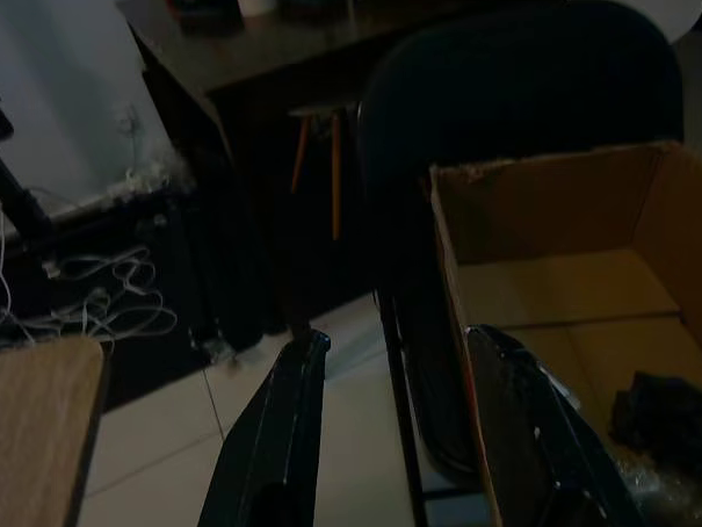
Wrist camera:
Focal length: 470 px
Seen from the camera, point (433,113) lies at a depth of 58cm.
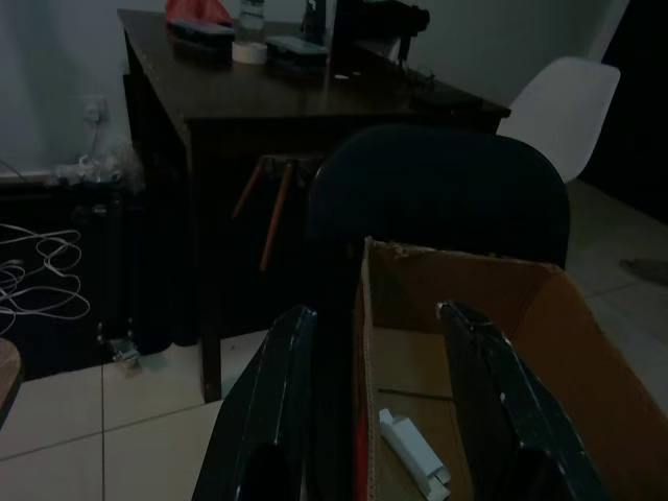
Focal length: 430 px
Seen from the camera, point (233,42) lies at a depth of 94cm.
